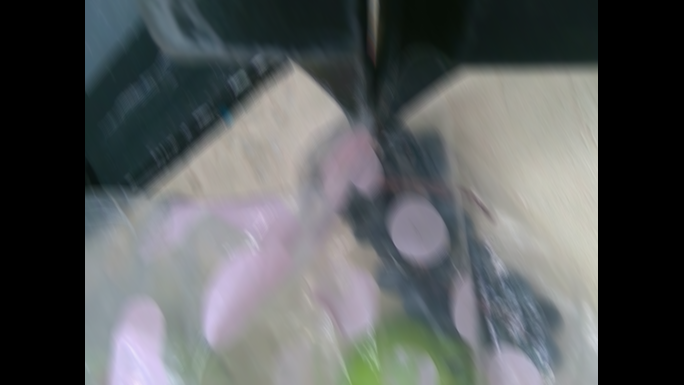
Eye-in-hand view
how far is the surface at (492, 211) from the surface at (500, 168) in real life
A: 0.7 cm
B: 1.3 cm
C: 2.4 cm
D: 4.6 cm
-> C
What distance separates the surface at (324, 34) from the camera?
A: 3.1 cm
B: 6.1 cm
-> A
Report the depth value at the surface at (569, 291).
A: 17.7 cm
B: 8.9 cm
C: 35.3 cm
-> A
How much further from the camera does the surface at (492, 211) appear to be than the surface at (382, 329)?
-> 2.8 cm
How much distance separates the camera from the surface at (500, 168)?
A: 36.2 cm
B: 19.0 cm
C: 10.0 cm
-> B
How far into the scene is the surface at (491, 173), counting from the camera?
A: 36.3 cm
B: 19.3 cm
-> B
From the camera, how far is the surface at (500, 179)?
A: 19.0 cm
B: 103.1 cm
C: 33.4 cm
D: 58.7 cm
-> A
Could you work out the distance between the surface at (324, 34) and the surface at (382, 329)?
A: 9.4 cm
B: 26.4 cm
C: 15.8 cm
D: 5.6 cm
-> C
